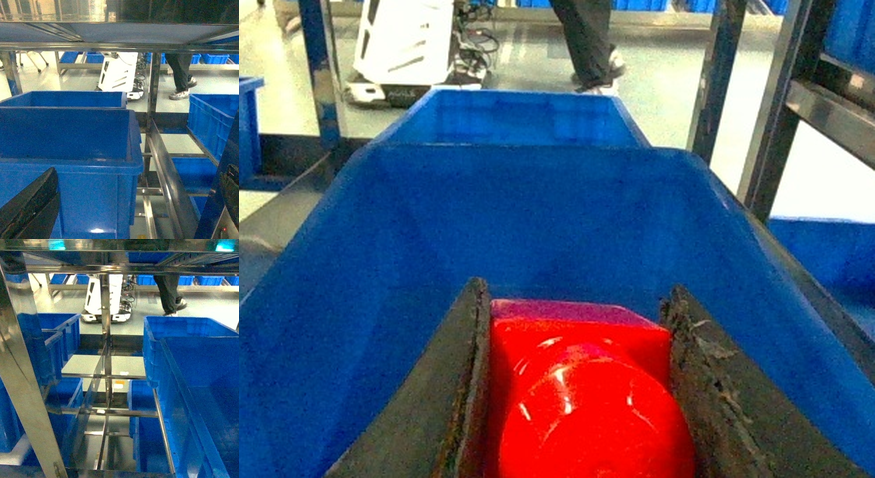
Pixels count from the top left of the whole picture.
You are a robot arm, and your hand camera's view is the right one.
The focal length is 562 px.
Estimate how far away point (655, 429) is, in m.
0.071
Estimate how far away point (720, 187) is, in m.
0.488
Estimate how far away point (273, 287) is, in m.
0.326
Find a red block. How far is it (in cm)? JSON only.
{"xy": [579, 412], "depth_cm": 7.0}
